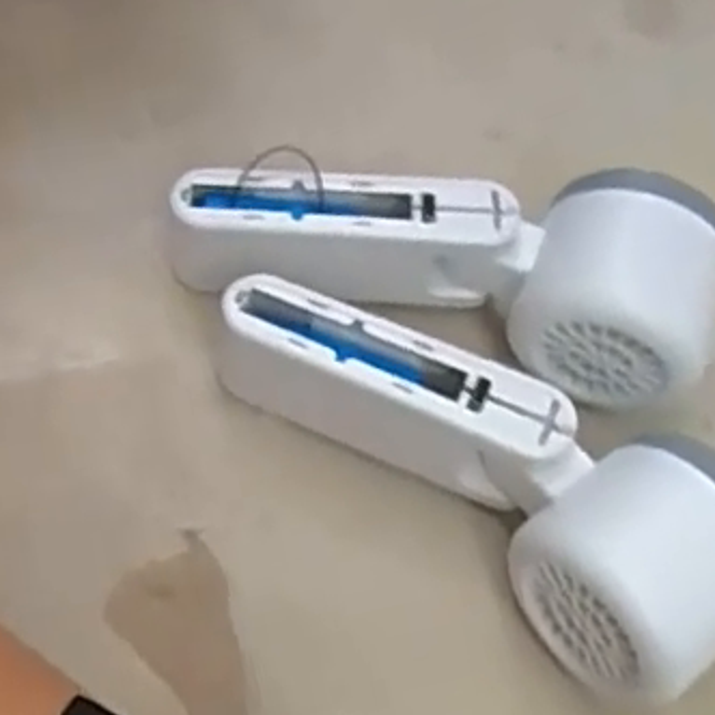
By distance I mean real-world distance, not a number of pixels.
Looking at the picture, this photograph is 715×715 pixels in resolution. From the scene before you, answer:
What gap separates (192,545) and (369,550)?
52 millimetres

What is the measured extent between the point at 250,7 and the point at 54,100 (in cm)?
8.2

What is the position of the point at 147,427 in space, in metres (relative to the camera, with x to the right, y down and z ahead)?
(-0.064, 0.021, 0.374)

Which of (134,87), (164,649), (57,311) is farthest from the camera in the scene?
(134,87)

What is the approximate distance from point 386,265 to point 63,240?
10.6cm

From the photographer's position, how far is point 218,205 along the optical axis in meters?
0.37

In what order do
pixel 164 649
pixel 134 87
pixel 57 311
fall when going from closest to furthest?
pixel 164 649 < pixel 57 311 < pixel 134 87

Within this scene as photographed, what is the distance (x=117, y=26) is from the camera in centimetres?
43.9

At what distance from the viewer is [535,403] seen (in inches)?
13.73

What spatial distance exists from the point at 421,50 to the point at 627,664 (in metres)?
0.23

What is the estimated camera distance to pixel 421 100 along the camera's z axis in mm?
446

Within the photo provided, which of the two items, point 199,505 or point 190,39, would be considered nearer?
point 199,505

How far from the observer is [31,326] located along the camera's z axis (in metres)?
0.38

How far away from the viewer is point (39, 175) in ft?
1.34

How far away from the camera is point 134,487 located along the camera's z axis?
365mm

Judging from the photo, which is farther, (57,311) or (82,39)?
(82,39)

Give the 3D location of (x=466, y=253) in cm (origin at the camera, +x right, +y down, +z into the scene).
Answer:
(3.3, -3.1, 37.7)

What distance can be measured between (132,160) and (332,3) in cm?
10.4

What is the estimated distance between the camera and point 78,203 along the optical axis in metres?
0.40

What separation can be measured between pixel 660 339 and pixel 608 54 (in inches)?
6.06

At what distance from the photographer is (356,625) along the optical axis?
0.35m

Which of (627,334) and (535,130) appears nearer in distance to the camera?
(627,334)

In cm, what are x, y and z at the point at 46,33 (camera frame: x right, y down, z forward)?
(-11.0, -11.5, 43.4)
